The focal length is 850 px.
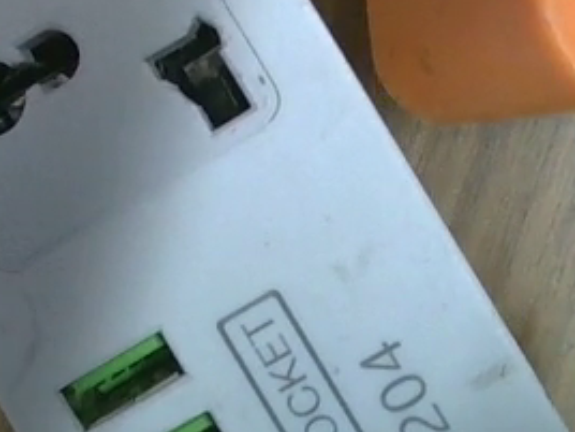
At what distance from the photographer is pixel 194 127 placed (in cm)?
8.2

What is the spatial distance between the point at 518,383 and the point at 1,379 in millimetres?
52

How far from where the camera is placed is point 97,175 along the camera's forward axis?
0.270 ft

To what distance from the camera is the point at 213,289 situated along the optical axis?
84 mm

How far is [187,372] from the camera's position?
0.279ft

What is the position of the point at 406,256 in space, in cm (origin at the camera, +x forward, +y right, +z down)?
(8.3, 1.1, 0.4)

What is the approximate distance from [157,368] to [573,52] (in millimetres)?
49

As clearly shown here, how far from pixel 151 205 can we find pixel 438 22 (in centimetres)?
3.3

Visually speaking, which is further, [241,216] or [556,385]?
[556,385]

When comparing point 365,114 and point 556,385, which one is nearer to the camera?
point 365,114

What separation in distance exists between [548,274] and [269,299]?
0.157 ft

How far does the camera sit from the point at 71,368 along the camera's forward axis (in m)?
0.09

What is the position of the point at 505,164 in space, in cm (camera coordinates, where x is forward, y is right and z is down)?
(11.3, 2.9, -0.7)

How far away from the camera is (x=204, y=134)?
3.21 inches

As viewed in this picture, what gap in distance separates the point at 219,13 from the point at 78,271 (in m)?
0.03

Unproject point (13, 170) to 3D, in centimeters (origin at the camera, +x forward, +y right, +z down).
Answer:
(8.2, -2.7, -0.4)

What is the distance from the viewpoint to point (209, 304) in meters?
0.08

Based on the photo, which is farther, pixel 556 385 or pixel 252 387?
pixel 556 385

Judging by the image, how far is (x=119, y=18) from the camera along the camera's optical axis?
0.263ft

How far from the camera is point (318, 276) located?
8.4 centimetres
